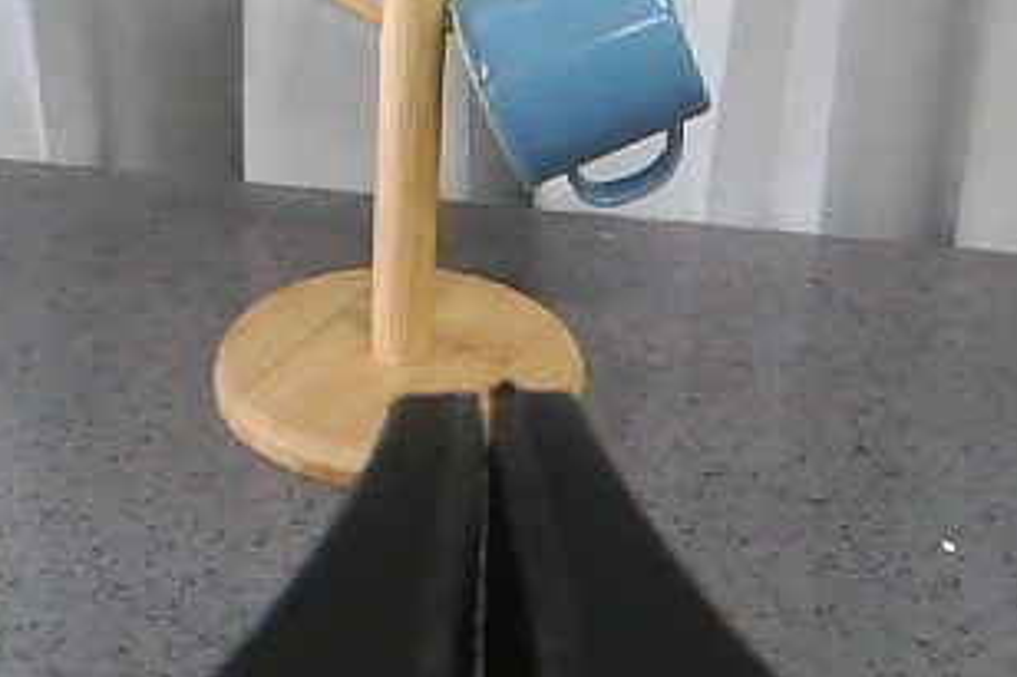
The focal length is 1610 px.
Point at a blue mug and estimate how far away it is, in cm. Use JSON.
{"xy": [572, 47], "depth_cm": 50.4}
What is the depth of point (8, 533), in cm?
49.7
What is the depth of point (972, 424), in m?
0.575
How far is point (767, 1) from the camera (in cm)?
66.7
